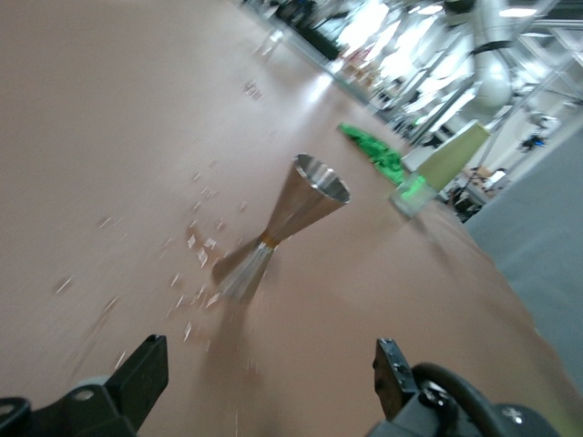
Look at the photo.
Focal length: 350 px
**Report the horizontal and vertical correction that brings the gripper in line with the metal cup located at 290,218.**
0.8 centimeters right, then 5.9 centimeters up.

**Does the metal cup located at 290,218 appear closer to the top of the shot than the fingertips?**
Yes.

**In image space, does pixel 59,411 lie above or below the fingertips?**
Below.

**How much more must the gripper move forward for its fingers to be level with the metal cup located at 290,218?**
~6.3 centimeters.

